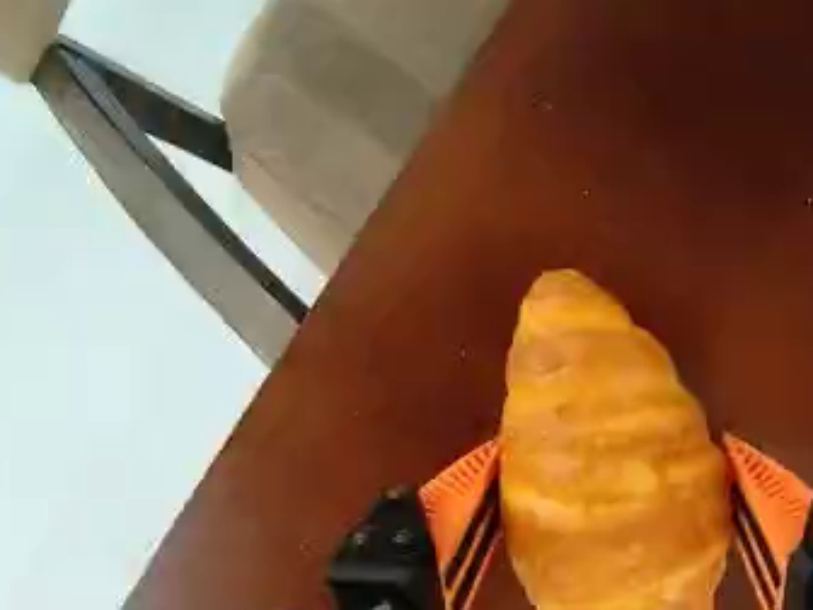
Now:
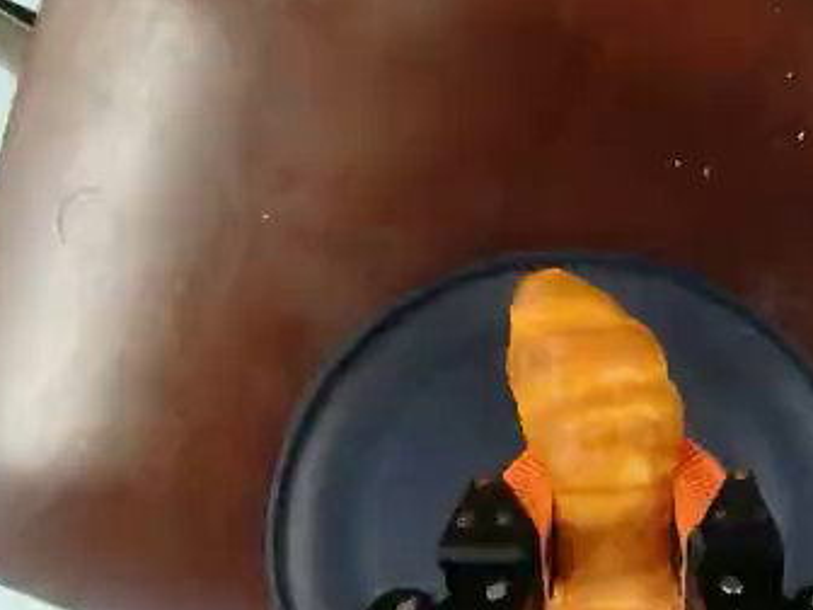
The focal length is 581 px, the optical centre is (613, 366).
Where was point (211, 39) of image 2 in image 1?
hidden
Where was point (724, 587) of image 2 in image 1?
on the gripper
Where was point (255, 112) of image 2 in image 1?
[504, 592]
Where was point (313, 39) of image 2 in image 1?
hidden
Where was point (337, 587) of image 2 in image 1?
out of view
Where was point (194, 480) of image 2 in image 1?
out of view
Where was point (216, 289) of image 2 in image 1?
out of view
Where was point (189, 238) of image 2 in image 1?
out of view
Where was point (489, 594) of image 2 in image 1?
on the gripper
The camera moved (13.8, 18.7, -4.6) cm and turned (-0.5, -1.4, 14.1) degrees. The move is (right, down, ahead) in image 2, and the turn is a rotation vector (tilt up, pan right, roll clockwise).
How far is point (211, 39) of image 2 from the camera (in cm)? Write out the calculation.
In image 1: hidden, so can't triangulate
Depth ≈ 24.0 cm
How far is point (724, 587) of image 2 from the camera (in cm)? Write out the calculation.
In image 1: it moves with the camera, so can't triangulate
Depth ≈ 12.9 cm
